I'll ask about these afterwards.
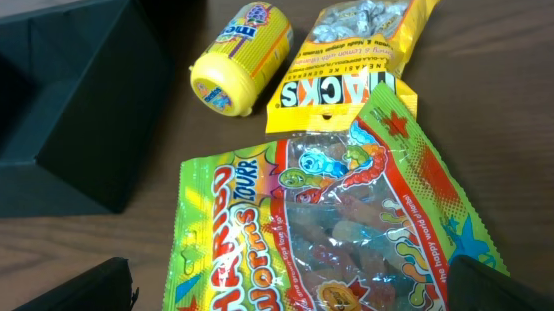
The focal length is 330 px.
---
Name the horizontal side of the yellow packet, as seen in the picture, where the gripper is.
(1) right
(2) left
2
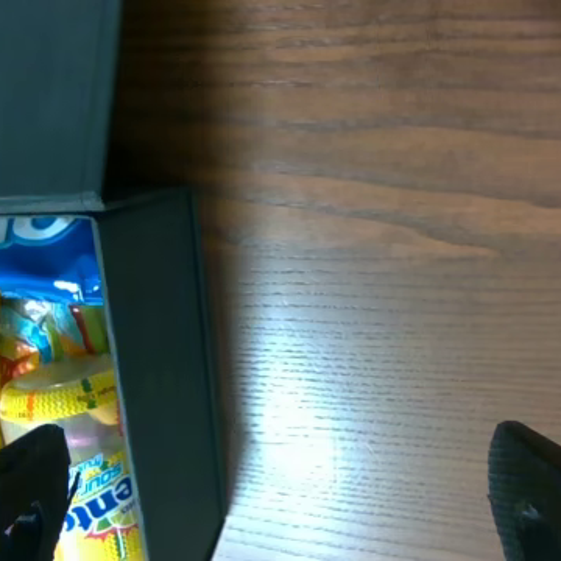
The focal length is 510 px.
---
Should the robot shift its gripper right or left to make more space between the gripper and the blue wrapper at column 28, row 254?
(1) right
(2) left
1
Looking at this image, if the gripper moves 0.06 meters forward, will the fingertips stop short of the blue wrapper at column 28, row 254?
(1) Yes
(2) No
1
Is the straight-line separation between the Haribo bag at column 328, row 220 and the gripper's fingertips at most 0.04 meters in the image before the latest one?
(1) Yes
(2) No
2
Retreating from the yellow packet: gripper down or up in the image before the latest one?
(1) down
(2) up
1
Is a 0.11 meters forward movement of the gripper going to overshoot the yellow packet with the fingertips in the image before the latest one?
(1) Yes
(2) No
2
